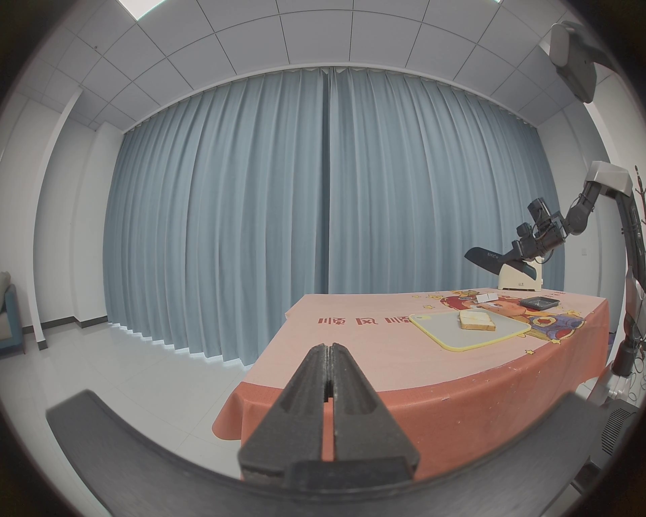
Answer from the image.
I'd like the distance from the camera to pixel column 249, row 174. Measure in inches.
Roughly 47.5 inches.
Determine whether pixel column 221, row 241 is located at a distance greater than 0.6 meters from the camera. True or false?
True.
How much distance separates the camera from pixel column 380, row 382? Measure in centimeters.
Close to 18.4 centimeters.
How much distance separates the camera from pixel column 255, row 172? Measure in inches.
I'd say 48.1 inches.
